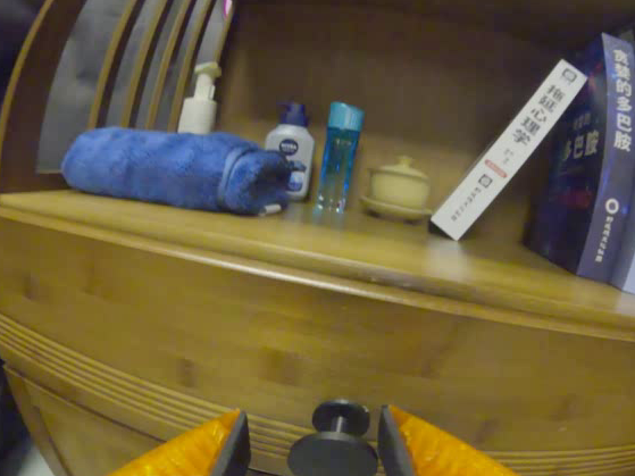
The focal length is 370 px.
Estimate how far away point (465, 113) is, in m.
0.437
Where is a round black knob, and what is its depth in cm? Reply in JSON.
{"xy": [333, 447], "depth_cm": 12.3}
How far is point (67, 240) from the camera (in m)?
0.162
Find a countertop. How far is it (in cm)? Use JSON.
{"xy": [403, 265], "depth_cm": 17.2}
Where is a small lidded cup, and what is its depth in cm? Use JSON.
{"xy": [400, 185], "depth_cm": 37.5}
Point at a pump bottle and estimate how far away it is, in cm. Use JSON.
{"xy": [200, 102], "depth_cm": 39.0}
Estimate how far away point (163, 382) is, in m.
0.174
